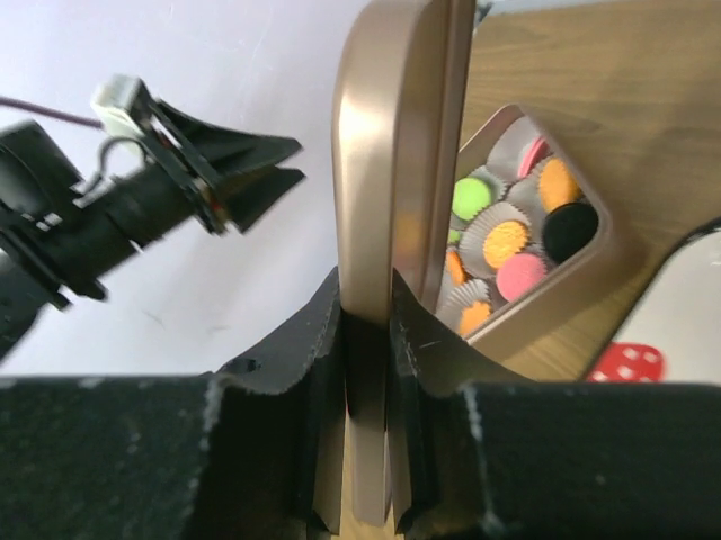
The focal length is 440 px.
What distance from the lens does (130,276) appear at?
61.2 cm

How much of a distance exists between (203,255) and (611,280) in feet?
1.70

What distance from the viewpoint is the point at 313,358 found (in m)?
0.08

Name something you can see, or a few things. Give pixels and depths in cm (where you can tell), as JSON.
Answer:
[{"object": "tin", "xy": [569, 295], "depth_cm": 34.7}, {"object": "lid", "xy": [394, 169]}]

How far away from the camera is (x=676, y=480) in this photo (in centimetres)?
3.0

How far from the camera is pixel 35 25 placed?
506 millimetres

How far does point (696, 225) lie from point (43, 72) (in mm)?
685

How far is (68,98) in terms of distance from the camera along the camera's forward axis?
53.8 cm

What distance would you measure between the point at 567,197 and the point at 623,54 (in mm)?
158

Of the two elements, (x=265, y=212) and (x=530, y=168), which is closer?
(x=265, y=212)

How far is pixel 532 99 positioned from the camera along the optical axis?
50.9cm

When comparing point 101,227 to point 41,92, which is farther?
point 41,92

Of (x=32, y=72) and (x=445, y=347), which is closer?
(x=445, y=347)

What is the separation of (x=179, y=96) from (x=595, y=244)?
526mm

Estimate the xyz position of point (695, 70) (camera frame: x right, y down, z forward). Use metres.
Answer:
(0.263, -0.162, 0.348)

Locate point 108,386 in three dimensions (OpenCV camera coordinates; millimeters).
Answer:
(-20, 9, 35)

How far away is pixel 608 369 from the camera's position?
0.31 metres

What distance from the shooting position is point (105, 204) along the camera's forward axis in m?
0.34
